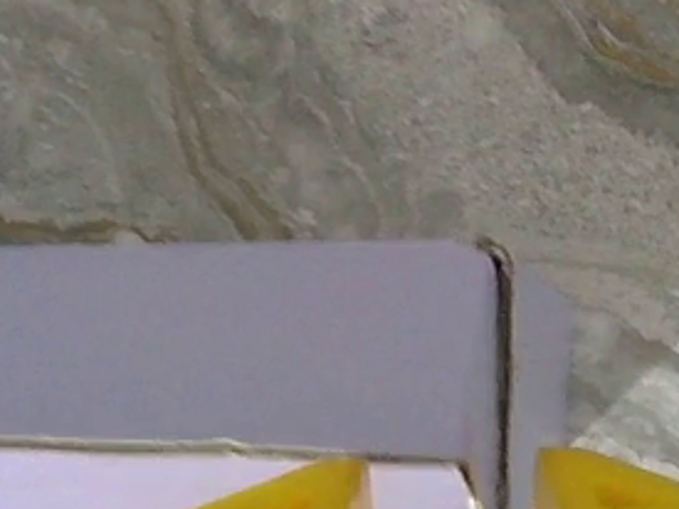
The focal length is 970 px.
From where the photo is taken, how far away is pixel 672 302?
0.25m

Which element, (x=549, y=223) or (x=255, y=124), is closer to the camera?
(x=549, y=223)

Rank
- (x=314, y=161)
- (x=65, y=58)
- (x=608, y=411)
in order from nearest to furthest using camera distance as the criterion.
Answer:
(x=608, y=411), (x=314, y=161), (x=65, y=58)

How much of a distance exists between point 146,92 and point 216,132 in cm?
2.8

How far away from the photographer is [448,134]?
27.8 centimetres

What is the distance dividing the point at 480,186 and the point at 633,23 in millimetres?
66

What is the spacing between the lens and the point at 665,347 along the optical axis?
0.25 metres

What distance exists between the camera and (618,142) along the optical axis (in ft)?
0.87

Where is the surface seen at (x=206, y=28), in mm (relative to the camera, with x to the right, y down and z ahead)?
(-42, -72, 306)

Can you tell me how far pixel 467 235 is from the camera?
0.892 feet

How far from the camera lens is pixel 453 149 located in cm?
27.7

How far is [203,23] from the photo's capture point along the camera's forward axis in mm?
306

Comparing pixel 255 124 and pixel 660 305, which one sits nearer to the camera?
pixel 660 305

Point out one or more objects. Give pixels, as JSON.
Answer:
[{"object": "box", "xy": [70, 344]}]

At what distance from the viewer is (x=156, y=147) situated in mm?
303

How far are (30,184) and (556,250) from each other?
16.5 cm

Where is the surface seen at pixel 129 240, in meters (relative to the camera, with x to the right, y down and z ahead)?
(-0.062, -0.005, 0.300)

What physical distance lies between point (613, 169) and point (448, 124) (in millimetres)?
50
